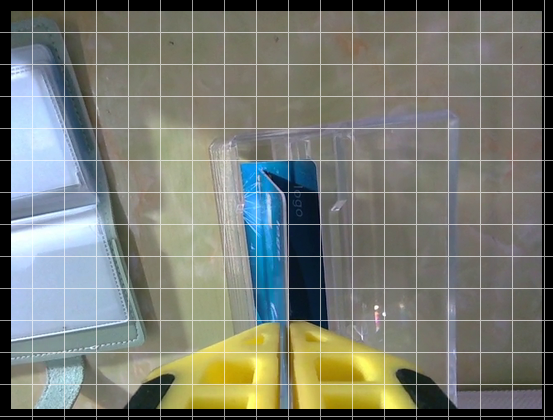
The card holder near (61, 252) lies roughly 12.7cm from the fingertips.
